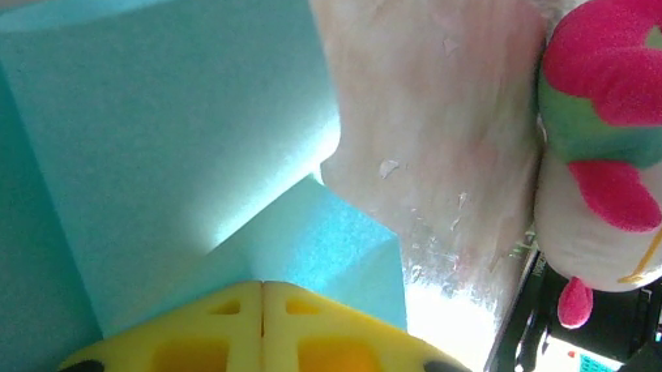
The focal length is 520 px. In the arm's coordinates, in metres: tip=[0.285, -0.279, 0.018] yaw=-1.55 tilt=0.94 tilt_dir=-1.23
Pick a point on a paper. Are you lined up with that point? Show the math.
Paper: pixel (59, 155)
Where the gripper would land if lowered straight down: (235, 296)
Offset right in the image ≈ -0.035 m
Offset up in the image ≈ 0.036 m
Image right, in the arm's axes = (cos(yaw), sin(yaw)) = (cos(-1.55), sin(-1.55)) = (0.021, -1.000)
Image up, in the arm's axes = (-sin(yaw), cos(yaw)) = (1.000, 0.021)
Move = offset right × image right + offset up × image up = -0.035 × (0.021, -1.000) + 0.036 × (1.000, 0.021) = (0.035, 0.036) m
Goal = tip + move = (0.285, -0.279) + (0.035, 0.036) = (0.320, -0.243) m
Length of the move = √(0.035² + 0.036²) = 0.050 m
Lined up (within 0.02 m)? 0.050 ≥ 0.02, so no
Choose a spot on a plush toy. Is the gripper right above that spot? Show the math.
Plush toy: pixel (610, 195)
Where the gripper would land if lowered straight down: (235, 296)
Offset right in the image ≈ 0.253 m
Offset up in the image ≈ -0.041 m, ignoring height (the point only appears above the landing spot because of the viewpoint)
Image right, in the arm's axes = (cos(yaw), sin(yaw)) = (cos(-1.55), sin(-1.55)) = (0.021, -1.000)
Image up, in the arm's axes = (-sin(yaw), cos(yaw)) = (1.000, 0.021)
Move = offset right × image right + offset up × image up = 0.253 × (0.021, -1.000) + (-0.041) × (1.000, 0.021) = (-0.036, -0.254) m
Goal = tip + move = (0.285, -0.279) + (-0.036, -0.254) = (0.249, -0.533) m
Length of the move = √((-0.036)² + (-0.254)²) = 0.257 m
Lined up (within 0.02 m)? 0.257 ≥ 0.02, so no
